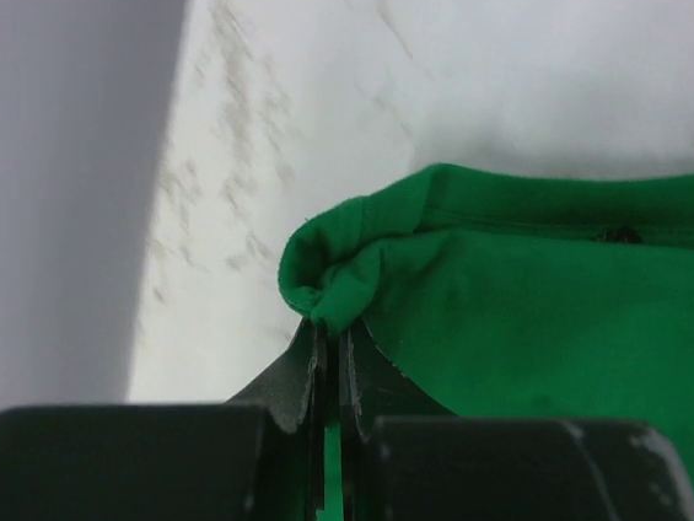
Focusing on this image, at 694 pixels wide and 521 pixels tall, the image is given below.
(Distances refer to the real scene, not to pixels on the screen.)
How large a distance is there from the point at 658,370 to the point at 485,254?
63 mm

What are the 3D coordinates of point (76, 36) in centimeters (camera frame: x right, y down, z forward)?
(-13.2, -10.9, 23.0)

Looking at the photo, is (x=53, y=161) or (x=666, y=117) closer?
(x=666, y=117)

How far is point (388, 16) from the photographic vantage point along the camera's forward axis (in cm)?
18.2

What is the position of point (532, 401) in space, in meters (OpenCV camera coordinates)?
(0.062, 0.047, 0.160)

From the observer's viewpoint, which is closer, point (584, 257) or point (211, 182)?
point (584, 257)

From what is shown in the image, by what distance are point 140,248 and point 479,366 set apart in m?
0.207

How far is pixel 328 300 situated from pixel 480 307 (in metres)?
0.056

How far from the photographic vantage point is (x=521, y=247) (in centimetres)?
15.3

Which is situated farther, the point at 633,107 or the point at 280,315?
the point at 280,315

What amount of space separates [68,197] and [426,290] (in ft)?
0.686

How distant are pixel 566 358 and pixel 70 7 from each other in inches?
10.28

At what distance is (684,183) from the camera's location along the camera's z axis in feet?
0.459

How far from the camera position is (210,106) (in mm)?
228

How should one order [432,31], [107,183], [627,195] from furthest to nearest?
1. [107,183]
2. [432,31]
3. [627,195]

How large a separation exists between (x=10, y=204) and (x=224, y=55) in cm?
13.0

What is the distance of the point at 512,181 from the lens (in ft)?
0.501

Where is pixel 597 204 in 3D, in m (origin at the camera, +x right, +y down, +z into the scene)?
(0.078, -0.017, 0.149)

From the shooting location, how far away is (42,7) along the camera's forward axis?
21.4 cm

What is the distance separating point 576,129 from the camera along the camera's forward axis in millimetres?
158

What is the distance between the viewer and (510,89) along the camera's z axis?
0.166 m

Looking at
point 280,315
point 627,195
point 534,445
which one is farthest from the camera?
point 280,315

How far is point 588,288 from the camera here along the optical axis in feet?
0.488
